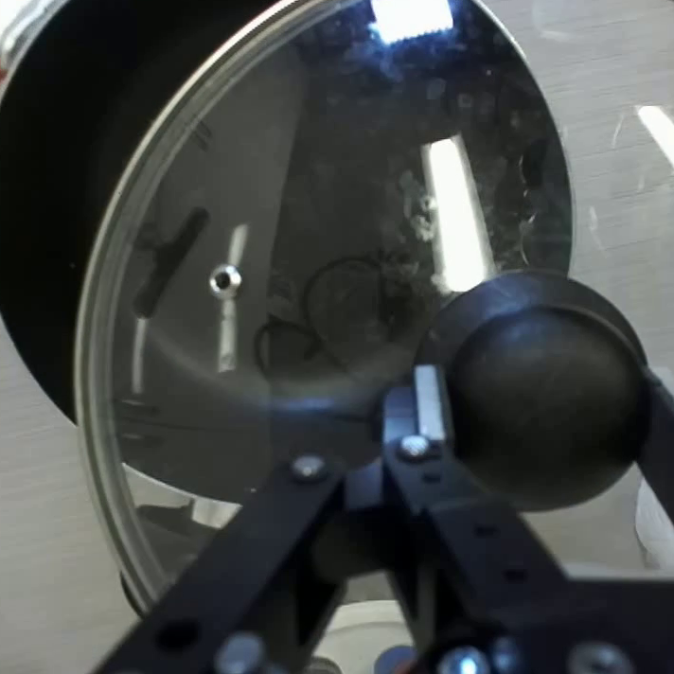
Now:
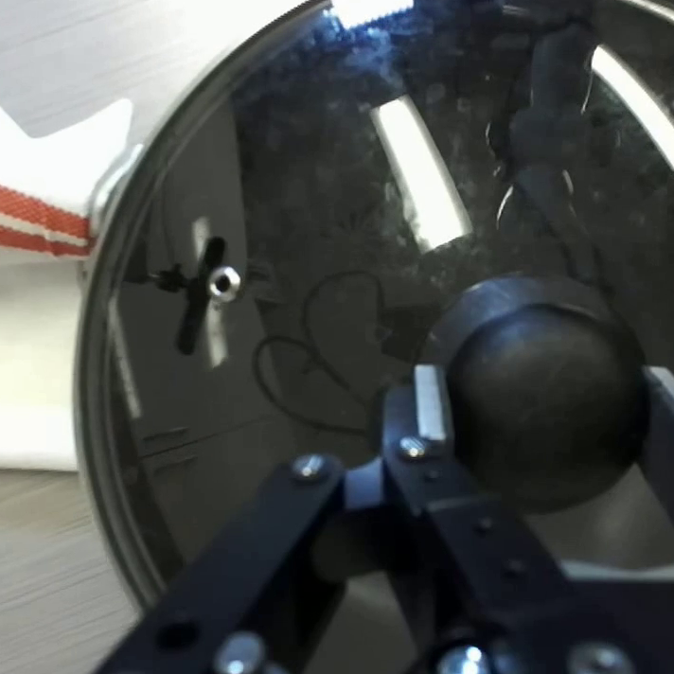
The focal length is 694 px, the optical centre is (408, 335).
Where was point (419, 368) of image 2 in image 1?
moved
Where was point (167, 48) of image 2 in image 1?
out of view
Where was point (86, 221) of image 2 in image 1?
out of view
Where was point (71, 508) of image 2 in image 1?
out of view
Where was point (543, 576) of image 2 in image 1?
on the gripper
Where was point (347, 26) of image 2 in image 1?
out of view
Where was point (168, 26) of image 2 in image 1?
out of view
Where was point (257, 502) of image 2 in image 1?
on the gripper
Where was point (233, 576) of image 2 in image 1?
on the gripper
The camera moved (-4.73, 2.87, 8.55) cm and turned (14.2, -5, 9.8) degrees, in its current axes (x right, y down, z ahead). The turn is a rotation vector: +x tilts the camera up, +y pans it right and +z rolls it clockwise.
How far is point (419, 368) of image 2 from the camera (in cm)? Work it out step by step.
Same point in image 1: it moved, so can't triangulate
Estimated depth: about 16.2 cm
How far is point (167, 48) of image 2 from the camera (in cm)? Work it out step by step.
Same point in image 1: out of view, so can't triangulate
Estimated depth: about 29.6 cm
